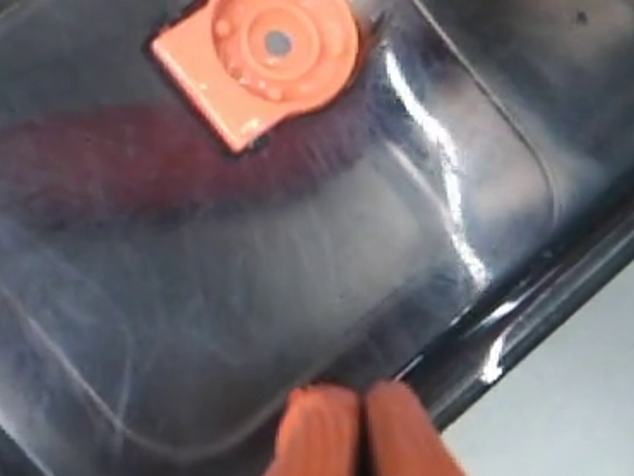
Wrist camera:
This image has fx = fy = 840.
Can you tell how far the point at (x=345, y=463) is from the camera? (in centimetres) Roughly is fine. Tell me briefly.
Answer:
The camera is separated from the point at (x=345, y=463) by 9 centimetres.
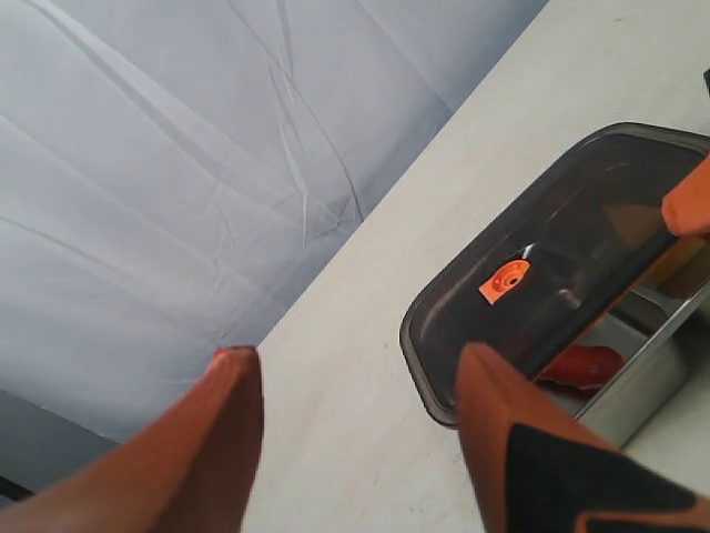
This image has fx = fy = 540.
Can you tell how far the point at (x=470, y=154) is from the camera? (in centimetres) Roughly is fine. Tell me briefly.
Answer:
The camera is separated from the point at (x=470, y=154) by 68 centimetres.
